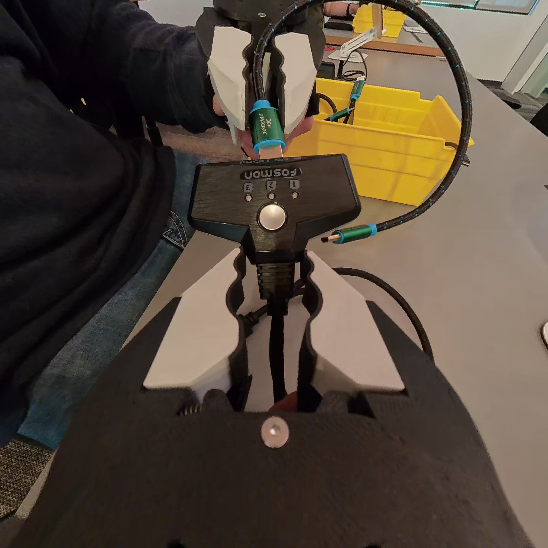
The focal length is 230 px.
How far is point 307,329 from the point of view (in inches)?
3.13

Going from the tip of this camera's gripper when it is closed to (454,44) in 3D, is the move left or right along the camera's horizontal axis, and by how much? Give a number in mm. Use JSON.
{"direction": "right", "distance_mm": 2686}

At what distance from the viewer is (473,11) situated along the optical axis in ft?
10.429

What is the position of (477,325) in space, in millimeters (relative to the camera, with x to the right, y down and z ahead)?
(217, 55, 245)

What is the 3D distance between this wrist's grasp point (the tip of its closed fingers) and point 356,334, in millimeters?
87

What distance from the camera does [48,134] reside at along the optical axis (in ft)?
0.684

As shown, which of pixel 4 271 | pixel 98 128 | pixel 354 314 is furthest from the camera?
pixel 98 128

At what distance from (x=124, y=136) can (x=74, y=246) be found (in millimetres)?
339

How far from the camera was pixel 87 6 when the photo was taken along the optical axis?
0.263 metres

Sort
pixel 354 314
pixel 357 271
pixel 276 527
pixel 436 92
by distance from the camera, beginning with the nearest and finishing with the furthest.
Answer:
pixel 276 527 → pixel 354 314 → pixel 357 271 → pixel 436 92

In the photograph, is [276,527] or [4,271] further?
[4,271]

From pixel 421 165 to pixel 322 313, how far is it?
338mm

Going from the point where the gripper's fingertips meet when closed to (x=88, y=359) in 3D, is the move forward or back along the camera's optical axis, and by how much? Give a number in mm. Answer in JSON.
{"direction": "forward", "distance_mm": 85}

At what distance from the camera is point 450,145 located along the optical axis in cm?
30.3

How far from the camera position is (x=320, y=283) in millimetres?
102

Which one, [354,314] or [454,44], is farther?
[454,44]

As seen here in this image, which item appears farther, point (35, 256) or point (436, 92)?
point (436, 92)

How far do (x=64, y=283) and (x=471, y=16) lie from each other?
5.538 m

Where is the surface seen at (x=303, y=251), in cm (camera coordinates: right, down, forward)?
(1.7, -1.3, 13.2)

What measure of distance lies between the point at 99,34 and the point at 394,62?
1354 mm

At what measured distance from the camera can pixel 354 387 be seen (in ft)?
0.206

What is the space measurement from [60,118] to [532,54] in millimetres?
5725

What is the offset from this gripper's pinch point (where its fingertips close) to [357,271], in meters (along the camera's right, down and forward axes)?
(0.099, 0.011, 0.121)

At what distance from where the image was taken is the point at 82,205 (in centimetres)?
22.7

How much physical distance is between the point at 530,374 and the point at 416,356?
0.254 meters

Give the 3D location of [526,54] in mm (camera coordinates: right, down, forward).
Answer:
(3644, -3159, 3315)

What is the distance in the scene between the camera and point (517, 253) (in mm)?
318
